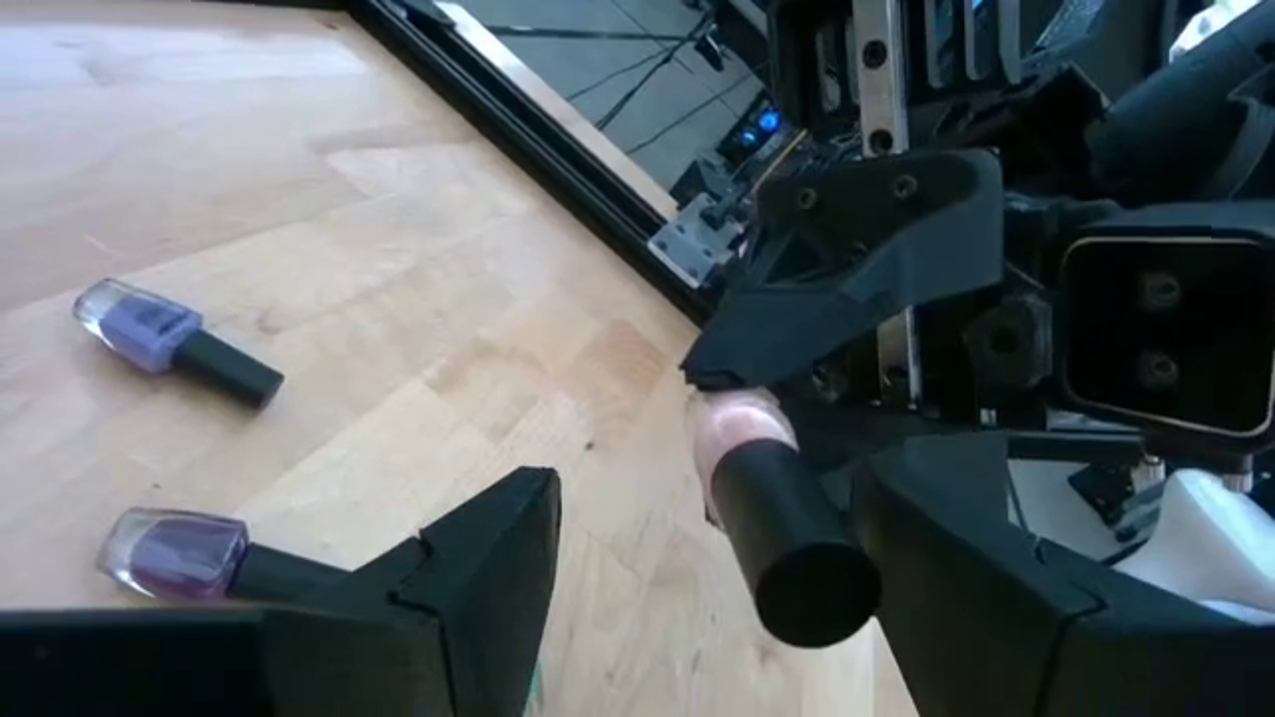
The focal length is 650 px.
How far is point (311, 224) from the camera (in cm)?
31.0
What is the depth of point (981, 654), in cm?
7.1
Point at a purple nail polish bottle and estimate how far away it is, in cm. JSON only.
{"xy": [144, 325], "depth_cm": 21.0}
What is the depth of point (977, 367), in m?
0.16
